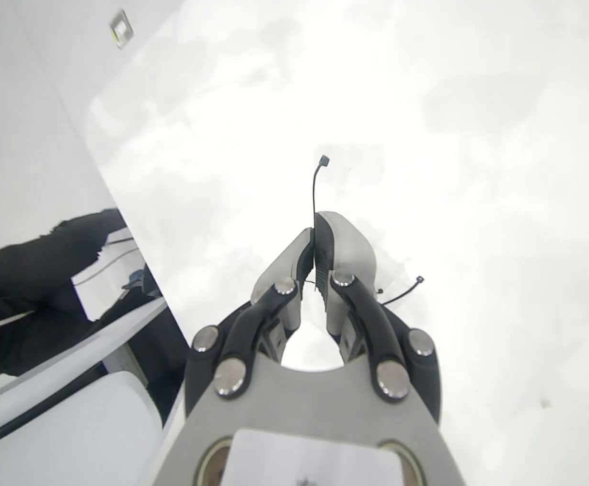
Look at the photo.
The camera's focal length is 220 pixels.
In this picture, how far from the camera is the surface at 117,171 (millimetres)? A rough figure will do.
Approx. 312 mm.
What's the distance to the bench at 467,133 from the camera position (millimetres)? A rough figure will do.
Approx. 162 mm.
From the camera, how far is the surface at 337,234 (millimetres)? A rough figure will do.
Approx. 106 mm.
